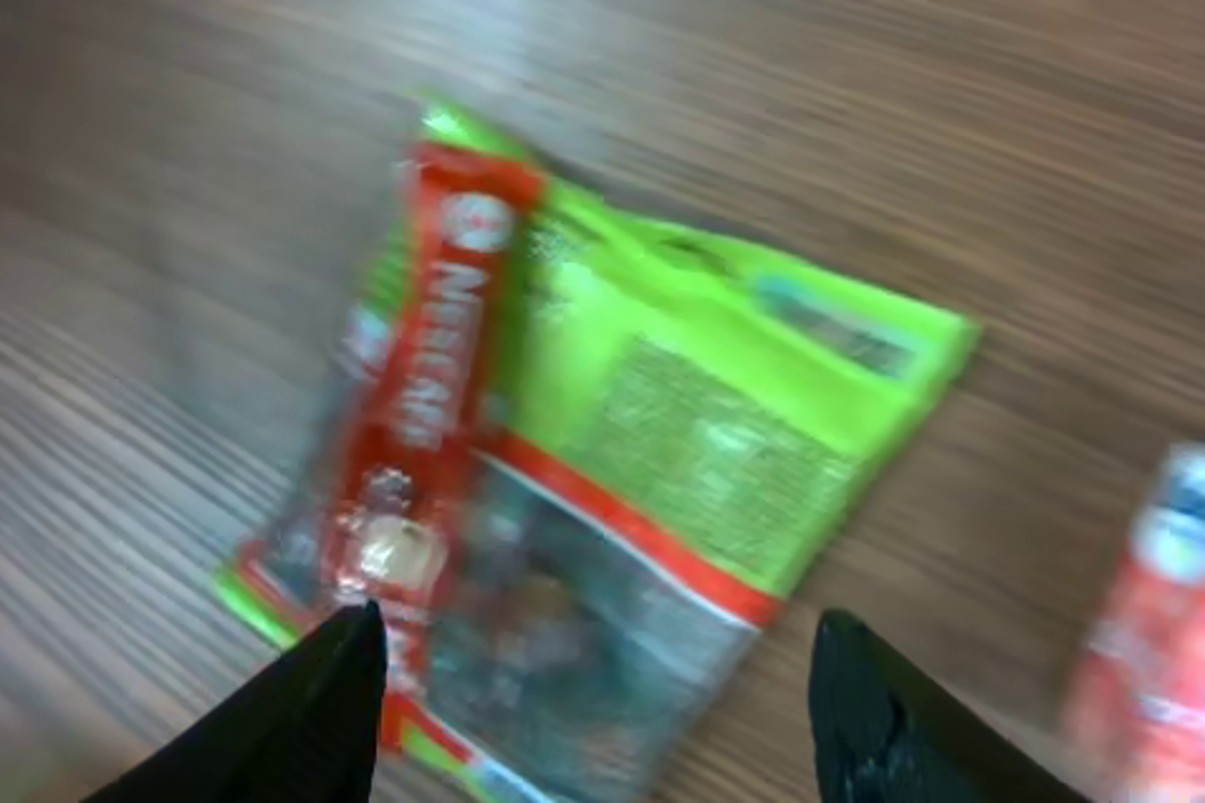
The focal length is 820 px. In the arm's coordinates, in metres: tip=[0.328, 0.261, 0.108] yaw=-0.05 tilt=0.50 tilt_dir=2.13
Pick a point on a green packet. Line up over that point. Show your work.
Green packet: pixel (718, 377)
Spot straight below the gripper: (728, 482)
Error right in the image ≈ -0.002 m
Error up in the image ≈ 0.025 m
Image right, in the arm's axes = (cos(yaw), sin(yaw)) = (cos(-0.05), sin(-0.05)) = (0.999, -0.050)
Image up, in the arm's axes = (-sin(yaw), cos(yaw)) = (0.050, 0.999)
Move = error right * image right + error up * image up = -0.002 * (0.999, -0.050) + 0.025 * (0.050, 0.999) = (-0.001, 0.025) m
Target = tip + move = (0.328, 0.261) + (-0.001, 0.025) = (0.327, 0.286) m
Length of the move = sqrt((-0.001)^2 + 0.025^2) = 0.025 m
Lined up before moving (within 0.02 m)? 0.025 >= 0.02, so no
